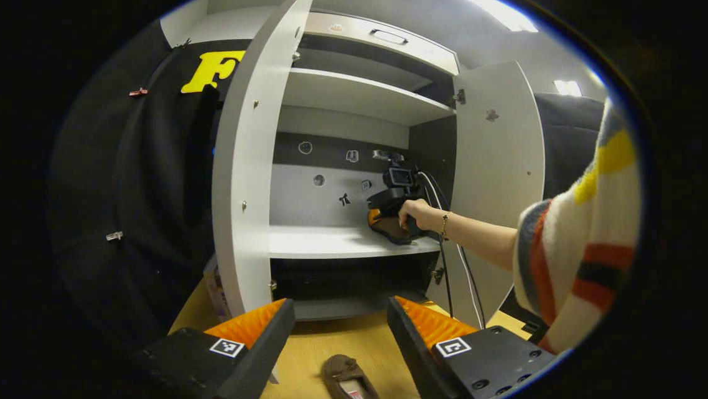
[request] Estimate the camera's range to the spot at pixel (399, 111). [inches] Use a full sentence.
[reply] The spot at pixel (399, 111) is at a depth of 23.5 inches.
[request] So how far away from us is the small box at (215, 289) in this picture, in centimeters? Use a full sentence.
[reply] Measured from the camera, the small box at (215, 289) is 39.1 centimeters away.
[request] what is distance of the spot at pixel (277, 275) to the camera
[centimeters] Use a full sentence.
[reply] The spot at pixel (277, 275) appears at a camera distance of 59.7 centimeters.
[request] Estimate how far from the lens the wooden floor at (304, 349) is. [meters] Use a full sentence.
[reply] From where the picture was taken, the wooden floor at (304, 349) is about 0.401 meters away.
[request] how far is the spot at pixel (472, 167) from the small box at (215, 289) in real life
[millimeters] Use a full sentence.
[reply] As the crow flies, the small box at (215, 289) to the spot at pixel (472, 167) is 782 millimeters.
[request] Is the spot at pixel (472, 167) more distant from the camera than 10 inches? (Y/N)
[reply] Y
